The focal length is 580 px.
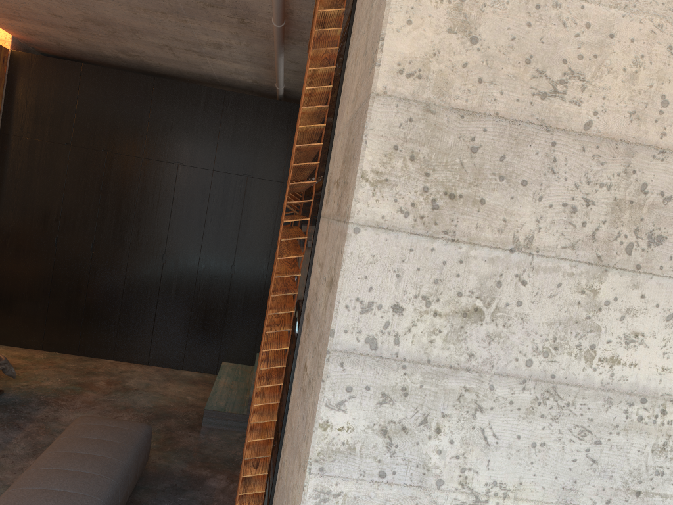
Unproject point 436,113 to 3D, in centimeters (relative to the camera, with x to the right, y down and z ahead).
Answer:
(15, -21, 90)

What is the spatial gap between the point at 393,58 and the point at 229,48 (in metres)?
4.44

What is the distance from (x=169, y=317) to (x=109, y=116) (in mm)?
2191

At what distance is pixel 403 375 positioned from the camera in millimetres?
922

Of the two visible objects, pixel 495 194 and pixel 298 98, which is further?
pixel 298 98

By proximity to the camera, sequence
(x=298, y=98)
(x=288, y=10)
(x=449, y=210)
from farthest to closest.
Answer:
(x=298, y=98), (x=288, y=10), (x=449, y=210)

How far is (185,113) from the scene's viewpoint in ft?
20.0

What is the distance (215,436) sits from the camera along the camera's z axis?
15.4 ft

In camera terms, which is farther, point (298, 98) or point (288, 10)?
point (298, 98)

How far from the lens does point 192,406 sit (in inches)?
208

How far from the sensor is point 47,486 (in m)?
2.85

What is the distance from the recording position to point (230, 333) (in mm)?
6306

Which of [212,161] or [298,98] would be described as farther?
[298,98]

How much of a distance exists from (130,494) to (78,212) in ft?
11.6

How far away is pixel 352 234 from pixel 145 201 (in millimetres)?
5625

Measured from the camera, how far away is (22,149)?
19.6 ft

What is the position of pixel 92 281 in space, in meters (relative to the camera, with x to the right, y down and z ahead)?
(-2.57, 0.30, 6.13)

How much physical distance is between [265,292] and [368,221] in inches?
216

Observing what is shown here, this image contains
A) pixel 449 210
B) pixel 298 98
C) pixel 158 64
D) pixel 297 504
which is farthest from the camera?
pixel 298 98

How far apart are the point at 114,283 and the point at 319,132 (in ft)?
16.6

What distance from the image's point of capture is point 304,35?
4215mm

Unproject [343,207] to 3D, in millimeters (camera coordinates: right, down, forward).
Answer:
(12, -79, 1018)

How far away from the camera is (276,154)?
6.21m
